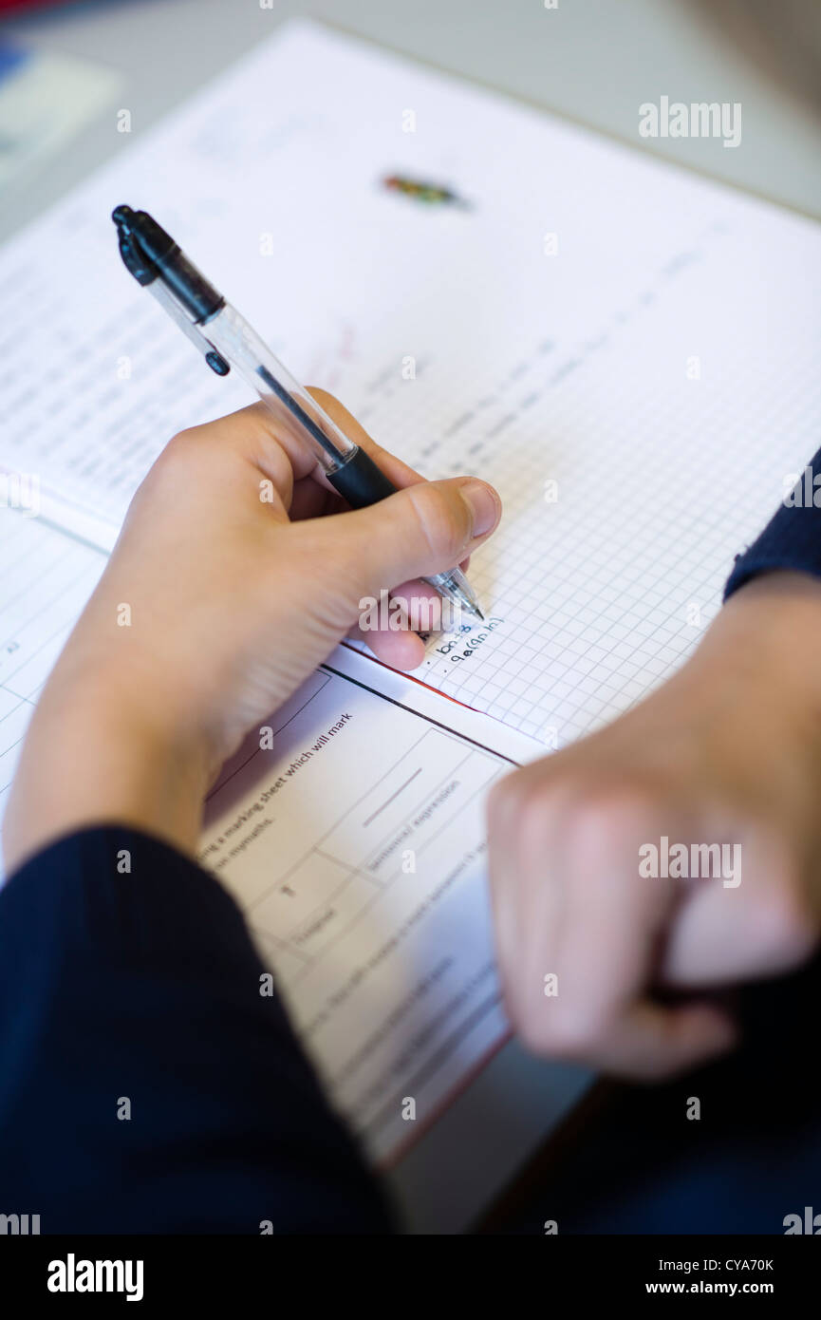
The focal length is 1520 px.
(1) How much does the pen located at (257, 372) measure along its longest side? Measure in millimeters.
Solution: 129
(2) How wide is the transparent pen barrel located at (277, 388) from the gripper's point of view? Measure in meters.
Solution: 0.009
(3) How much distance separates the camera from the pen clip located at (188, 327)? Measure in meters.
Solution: 0.355
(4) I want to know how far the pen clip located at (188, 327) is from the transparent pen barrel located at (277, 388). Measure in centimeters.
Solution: 2.5
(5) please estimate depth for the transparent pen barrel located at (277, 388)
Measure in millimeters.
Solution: 360
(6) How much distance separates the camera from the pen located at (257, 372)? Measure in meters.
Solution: 0.358
